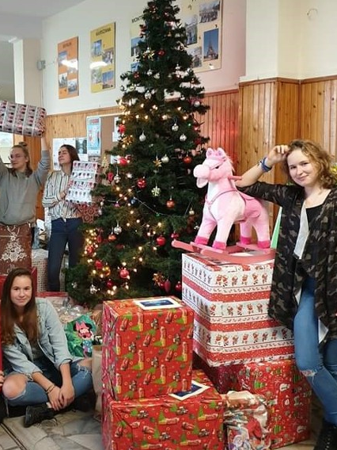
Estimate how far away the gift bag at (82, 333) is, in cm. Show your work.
Endpoints: (82, 314), (82, 358)
Physical size ≈ 29.3 cm
Size in the image = 358 - 314 = 44 px
Focal length ≈ 510 px
Distance = focal length · physical size / size in the image = 510 · 29.3 / 44 = 339.6 cm
